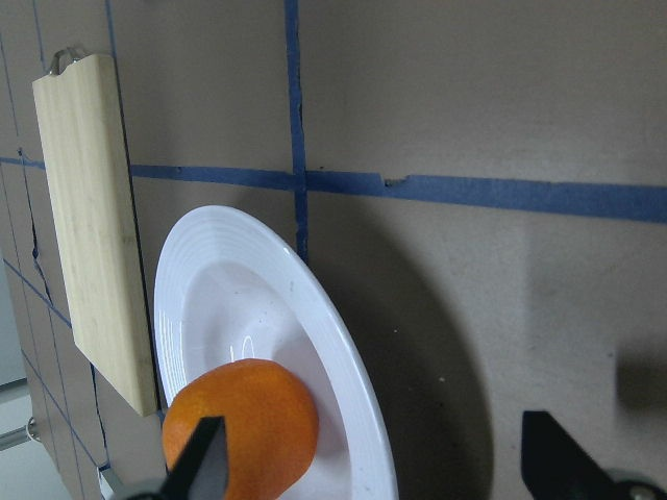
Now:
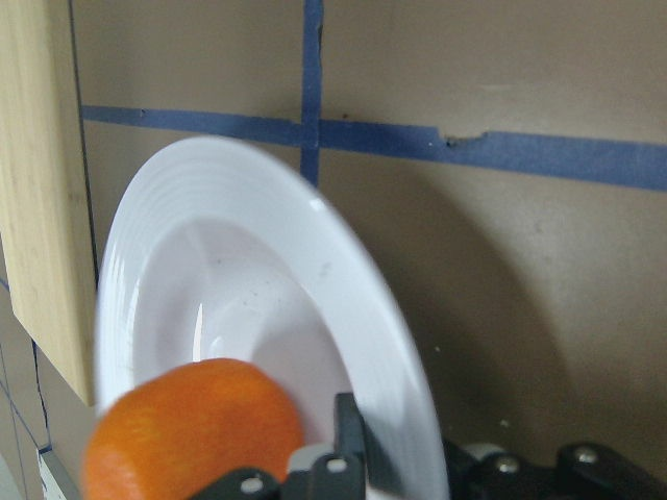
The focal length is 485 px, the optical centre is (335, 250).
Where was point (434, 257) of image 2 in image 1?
[386, 264]
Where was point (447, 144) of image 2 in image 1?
[386, 184]
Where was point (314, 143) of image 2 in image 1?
[302, 188]
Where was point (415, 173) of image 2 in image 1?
[368, 205]
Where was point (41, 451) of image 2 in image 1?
[101, 469]
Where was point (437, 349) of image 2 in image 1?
[394, 331]
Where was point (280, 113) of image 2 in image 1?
[278, 167]
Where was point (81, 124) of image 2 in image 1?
[131, 180]
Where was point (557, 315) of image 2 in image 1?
[462, 297]
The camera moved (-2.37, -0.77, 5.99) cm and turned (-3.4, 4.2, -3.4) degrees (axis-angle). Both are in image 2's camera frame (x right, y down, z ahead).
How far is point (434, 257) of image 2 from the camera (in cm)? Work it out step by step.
Same point in image 1: (386, 264)
Lens distortion: small
Corrected for the turn = (386, 264) rotated by (3.4, -4.2, 3.4) degrees = (350, 237)
Shift in x = 350 − 434 = -84 px
Pixels from centre = 350 − 335 = 15 px
Depth = (focal length × move right − pixels from centre × move ahead) / shift = (485 × (-2.37) − 15 × 5.99) / (-84) = (-1149.45 − 89.85) / (-84) = -1239.3 / (-84) = 14.8 cm
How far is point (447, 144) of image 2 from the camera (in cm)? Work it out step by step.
Same point in image 1: (386, 184)
Lens distortion: small
Corrected for the turn = (386, 184) rotated by (3.4, -4.2, 3.4) degrees = (355, 157)
Shift in x = 355 − 447 = -92 px
Pixels from centre = 355 − 335 = 20 px
Depth = (focal length × move right − pixels from centre × move ahead) / shift = (485 × (-2.37) − 20 × 5.99) / (-92) = (-1149.45 − 119.8) / (-92) = -1269.25 / (-92) = 13.8 cm
